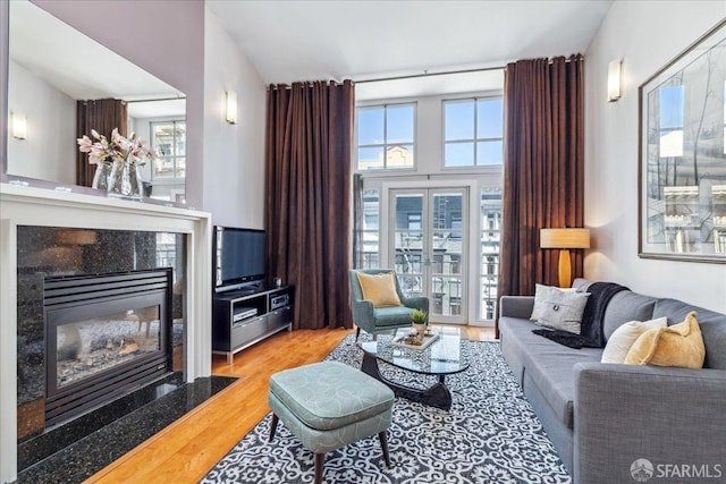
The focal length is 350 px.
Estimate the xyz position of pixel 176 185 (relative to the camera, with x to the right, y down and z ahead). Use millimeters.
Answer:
(-1556, -473, 2889)

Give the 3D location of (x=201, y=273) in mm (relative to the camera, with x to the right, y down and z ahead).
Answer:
(-1400, 275, 3002)

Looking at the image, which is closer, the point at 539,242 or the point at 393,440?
the point at 393,440

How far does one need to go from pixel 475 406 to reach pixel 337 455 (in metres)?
1.07

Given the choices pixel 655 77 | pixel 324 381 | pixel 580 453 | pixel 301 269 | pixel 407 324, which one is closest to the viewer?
pixel 580 453

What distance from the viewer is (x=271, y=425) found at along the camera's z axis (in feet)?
6.65

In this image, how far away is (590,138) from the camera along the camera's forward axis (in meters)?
3.79

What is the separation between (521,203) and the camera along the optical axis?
4059 mm

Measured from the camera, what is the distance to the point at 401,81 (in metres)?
4.46

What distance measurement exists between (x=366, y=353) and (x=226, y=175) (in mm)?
2515

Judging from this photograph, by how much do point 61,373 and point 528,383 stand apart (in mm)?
2980

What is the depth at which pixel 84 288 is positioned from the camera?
2.14m

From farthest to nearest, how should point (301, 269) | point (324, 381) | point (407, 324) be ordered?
1. point (301, 269)
2. point (407, 324)
3. point (324, 381)

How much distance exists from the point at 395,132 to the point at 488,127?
1256 millimetres

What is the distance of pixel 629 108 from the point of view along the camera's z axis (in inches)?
116

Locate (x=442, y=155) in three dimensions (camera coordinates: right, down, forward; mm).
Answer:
(1097, -1183, 4754)

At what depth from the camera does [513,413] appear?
2.33 m

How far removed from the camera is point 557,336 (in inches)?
105

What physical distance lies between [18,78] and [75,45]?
450mm

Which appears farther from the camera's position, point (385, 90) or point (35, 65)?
point (385, 90)

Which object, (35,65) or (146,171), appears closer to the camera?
(35,65)

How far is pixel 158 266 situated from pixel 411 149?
3.50 meters

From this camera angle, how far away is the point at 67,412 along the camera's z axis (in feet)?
6.70
